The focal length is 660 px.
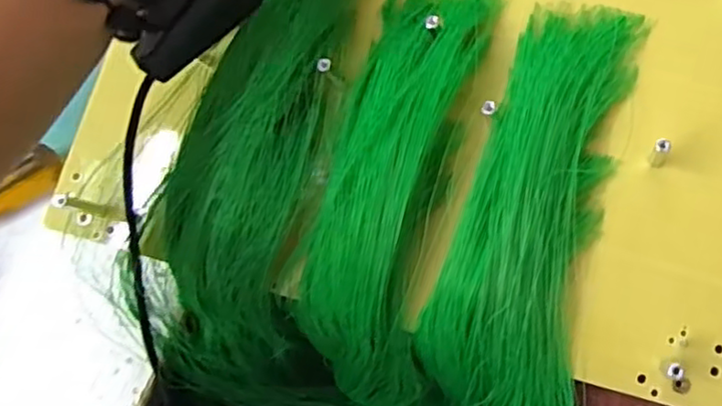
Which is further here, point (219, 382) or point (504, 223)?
point (219, 382)

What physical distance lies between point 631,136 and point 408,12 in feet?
0.474

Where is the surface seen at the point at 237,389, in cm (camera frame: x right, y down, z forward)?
(-7.7, 12.1, 45.8)

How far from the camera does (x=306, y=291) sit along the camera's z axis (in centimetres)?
36.1

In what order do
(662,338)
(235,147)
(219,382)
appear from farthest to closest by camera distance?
(219,382)
(235,147)
(662,338)

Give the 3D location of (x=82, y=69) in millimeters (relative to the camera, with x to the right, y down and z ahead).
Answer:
(-125, -62, 333)

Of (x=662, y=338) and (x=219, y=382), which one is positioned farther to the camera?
(x=219, y=382)

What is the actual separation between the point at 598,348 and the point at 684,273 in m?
0.058

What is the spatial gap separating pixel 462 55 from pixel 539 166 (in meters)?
0.073

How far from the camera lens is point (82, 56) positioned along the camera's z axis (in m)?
0.327

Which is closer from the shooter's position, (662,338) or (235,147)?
(662,338)

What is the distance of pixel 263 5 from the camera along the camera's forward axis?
0.372 m

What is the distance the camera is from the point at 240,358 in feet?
1.423

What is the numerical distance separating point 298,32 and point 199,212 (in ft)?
0.358

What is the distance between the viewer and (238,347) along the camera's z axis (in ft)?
1.388

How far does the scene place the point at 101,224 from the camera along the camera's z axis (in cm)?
41.9

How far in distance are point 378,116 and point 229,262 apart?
0.110 m

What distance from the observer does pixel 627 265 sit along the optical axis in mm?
323

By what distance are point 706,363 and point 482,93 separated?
0.589 feet

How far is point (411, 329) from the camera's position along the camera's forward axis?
352mm

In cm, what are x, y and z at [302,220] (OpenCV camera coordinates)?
(-2.9, 0.9, 36.1)

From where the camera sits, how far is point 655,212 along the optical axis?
12.72 inches

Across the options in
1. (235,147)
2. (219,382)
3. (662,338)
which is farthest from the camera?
(219,382)
